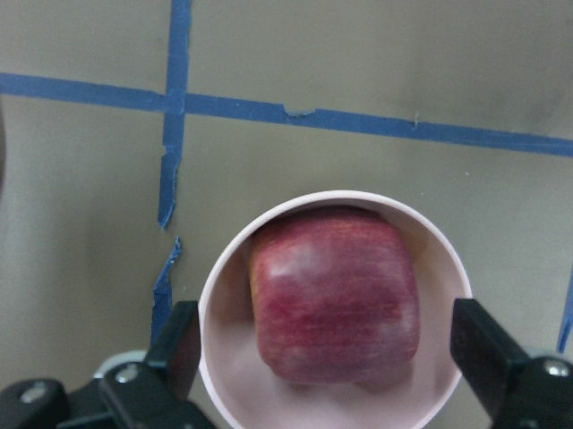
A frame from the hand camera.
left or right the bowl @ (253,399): left
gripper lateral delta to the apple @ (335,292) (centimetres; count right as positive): +0.5
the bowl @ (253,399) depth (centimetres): 19.6
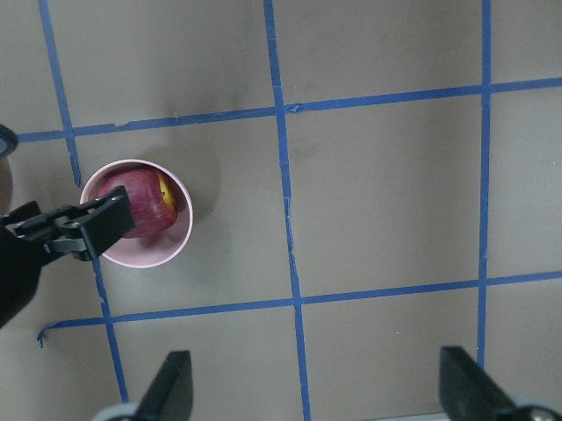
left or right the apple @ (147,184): left
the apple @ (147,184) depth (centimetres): 42.7
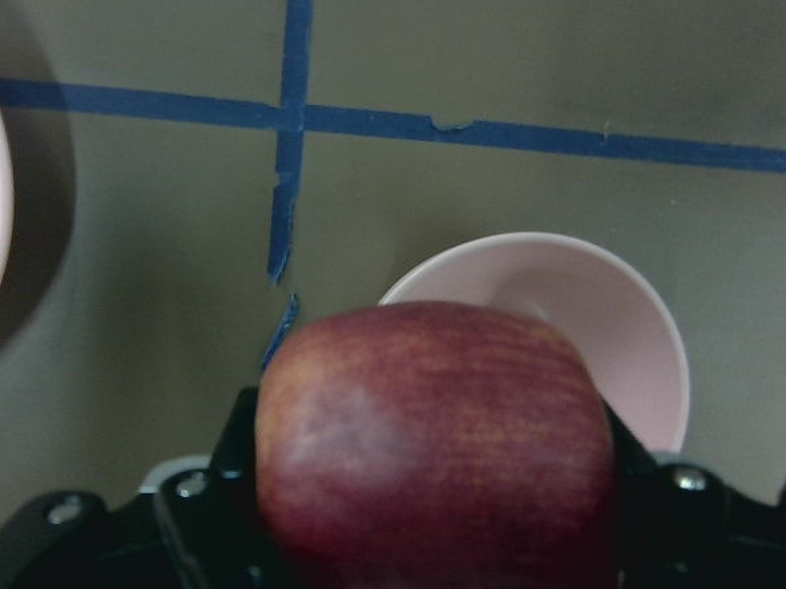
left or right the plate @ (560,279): right
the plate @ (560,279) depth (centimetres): 23.0
